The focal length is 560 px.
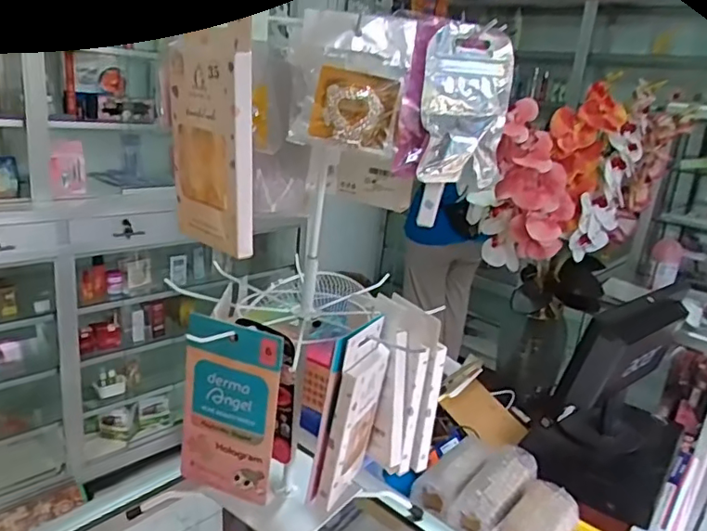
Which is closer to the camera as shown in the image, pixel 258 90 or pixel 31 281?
pixel 258 90

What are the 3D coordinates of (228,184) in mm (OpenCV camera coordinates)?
(-74, -48, 331)

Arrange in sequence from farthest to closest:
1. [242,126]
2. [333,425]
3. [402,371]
[402,371] → [333,425] → [242,126]

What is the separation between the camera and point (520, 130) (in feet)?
3.321

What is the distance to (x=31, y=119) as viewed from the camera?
5.340ft

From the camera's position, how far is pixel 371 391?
44.3 cm

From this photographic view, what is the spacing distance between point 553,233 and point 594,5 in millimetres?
1734

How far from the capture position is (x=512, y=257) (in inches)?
46.17

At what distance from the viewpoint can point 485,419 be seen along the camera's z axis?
1.091m

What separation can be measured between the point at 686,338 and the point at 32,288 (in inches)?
67.39

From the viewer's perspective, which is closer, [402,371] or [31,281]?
[402,371]

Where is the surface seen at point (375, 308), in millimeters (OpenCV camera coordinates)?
(19, 37, 479)

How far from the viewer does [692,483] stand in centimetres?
110.3

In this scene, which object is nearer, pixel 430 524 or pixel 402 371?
pixel 402 371

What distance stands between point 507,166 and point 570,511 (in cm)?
61.1

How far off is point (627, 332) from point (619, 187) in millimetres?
359

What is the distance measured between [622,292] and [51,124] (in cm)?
166.9

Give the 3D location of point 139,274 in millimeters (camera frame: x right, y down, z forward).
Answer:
(-727, 30, 1901)

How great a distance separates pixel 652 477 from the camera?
3.326 ft

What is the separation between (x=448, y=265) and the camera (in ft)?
8.261

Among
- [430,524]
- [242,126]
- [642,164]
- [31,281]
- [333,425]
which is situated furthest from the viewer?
[31,281]

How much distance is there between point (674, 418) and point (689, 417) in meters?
0.042

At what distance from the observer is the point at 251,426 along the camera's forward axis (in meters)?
0.420
